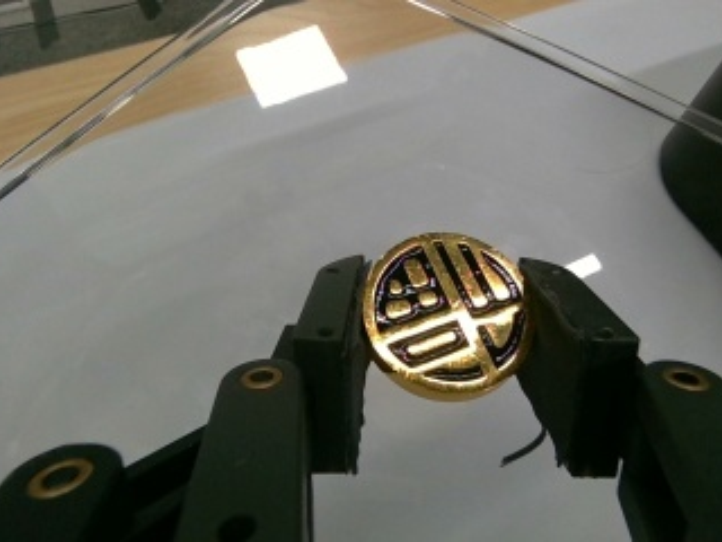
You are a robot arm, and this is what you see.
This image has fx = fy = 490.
From the look of it, the round gold knob located at (452, 317) is 89 millimetres from the camera.
The estimated depth of the point at (145, 145) from the camera is 235 millimetres.
The distance from the camera to the point at (648, 242) is 207 millimetres.
Along the camera's viewing axis, the point at (301, 220) is 214 millimetres out.
Of the point at (77, 283) and the point at (542, 114), the one with the larger depth is the point at (542, 114).
The actual distance between the round gold knob located at (452, 317) and the point at (298, 213) is close to 138 millimetres.
